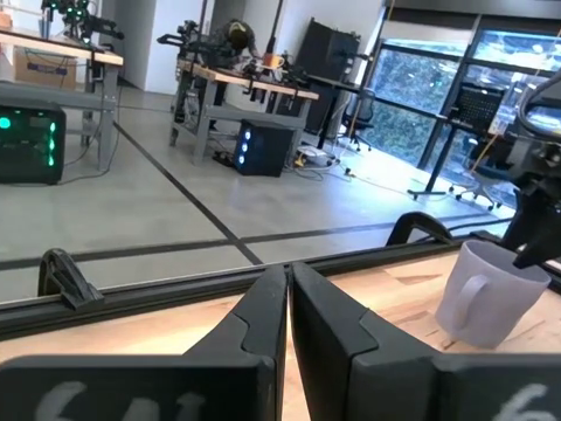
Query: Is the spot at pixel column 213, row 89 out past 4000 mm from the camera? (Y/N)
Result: N
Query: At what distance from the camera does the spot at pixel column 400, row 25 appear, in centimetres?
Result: 444.1 cm.
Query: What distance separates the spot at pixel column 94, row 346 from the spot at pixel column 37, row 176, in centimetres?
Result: My estimate is 230.9 cm.
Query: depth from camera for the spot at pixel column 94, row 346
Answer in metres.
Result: Somewhere near 0.300 m.
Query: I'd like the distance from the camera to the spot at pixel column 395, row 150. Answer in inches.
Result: Approximately 181.2 in.
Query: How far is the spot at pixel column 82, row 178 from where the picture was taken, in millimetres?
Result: Around 2408 mm.
